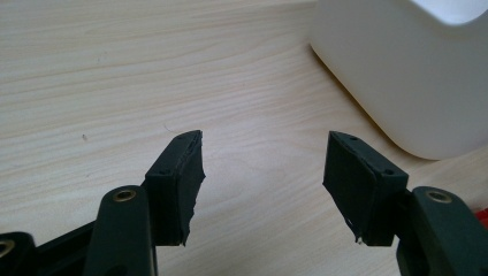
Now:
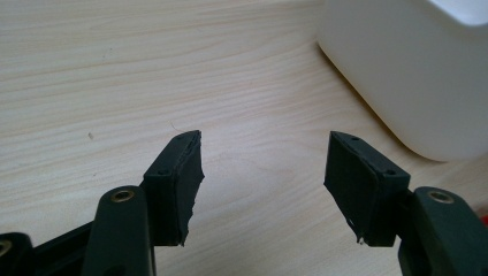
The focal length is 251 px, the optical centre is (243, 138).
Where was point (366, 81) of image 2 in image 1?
[357, 81]
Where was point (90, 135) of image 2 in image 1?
[84, 136]
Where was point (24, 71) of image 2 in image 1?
[20, 75]
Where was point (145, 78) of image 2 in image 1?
[139, 81]
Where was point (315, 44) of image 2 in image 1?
[308, 45]
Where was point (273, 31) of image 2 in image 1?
[266, 33]
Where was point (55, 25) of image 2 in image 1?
[51, 30]
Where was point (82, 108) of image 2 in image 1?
[76, 110]
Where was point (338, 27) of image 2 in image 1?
[329, 28]
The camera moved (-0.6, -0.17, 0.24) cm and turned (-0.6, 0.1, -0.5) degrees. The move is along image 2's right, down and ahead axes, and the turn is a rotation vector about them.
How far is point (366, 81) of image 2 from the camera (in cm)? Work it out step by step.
In image 1: (357, 81)
Lens distortion: small
Corrected for the turn = (357, 81) rotated by (0.6, -0.1, 0.5) degrees = (357, 79)
Shift in x = 357 - 366 = -9 px, too small to triangulate
Depth ~ 19.2 cm
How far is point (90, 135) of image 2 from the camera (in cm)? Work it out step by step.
In image 1: (84, 136)
Lens distortion: small
Corrected for the turn = (84, 136) rotated by (0.6, -0.1, 0.5) degrees = (83, 132)
Shift in x = 83 - 90 = -7 px, too small to triangulate
Depth ~ 16.0 cm
